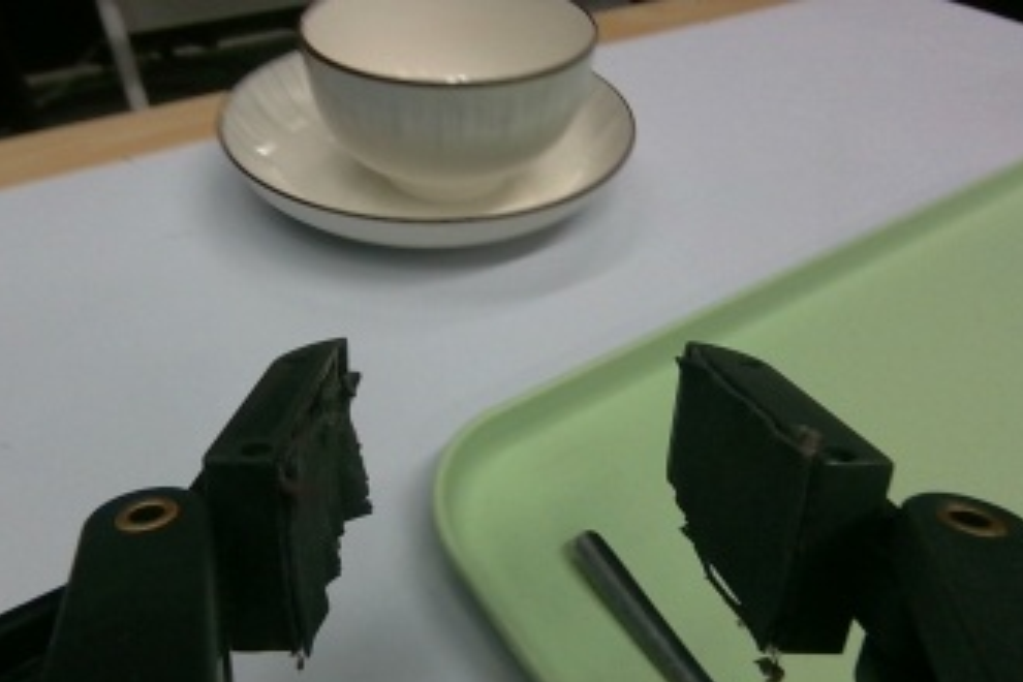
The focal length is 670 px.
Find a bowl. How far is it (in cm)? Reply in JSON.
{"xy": [463, 110], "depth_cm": 22.7}
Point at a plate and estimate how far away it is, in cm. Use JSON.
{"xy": [305, 175], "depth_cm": 29.9}
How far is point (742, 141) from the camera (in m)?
0.35
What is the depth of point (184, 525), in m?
0.07
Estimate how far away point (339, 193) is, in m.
0.29
